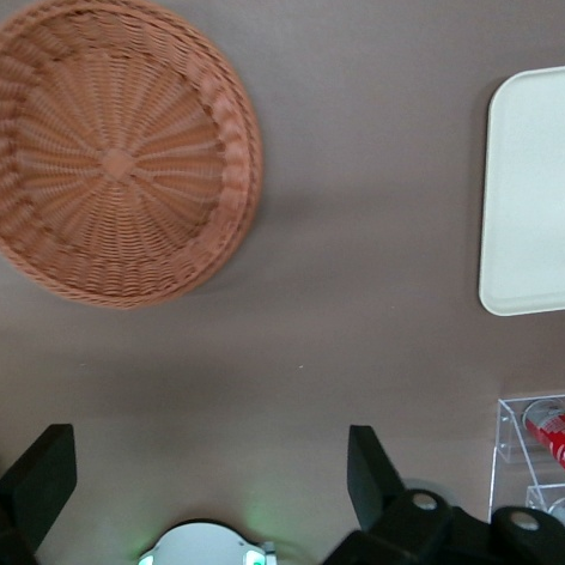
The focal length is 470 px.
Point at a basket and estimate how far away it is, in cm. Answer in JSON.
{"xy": [110, 147], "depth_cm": 48.1}
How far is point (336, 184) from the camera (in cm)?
49.9
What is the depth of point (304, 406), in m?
0.601
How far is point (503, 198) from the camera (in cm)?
50.0
